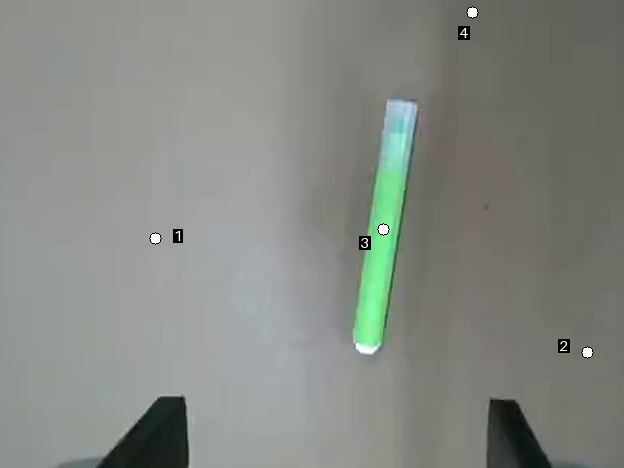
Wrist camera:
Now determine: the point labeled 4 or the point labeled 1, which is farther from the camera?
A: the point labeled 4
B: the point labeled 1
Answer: B
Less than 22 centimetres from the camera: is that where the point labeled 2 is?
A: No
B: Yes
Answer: A
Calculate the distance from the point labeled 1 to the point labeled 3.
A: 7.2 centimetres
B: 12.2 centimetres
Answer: B
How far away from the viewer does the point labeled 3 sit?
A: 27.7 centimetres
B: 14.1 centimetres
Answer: A
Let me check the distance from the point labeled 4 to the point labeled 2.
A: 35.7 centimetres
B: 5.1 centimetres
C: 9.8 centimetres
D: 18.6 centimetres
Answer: D
